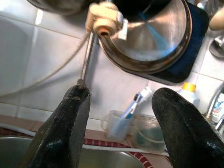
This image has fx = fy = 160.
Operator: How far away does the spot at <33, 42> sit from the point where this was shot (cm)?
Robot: 43.1 centimeters.
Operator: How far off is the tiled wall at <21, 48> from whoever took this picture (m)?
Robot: 0.426 meters.
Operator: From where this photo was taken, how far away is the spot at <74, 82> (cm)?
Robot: 47.2 centimeters.
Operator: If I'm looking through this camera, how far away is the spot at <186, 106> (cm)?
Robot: 7.6 centimeters.
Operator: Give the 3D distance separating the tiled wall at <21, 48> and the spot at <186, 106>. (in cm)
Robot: 46.9 centimeters.
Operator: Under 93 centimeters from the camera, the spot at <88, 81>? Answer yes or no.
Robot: Yes.
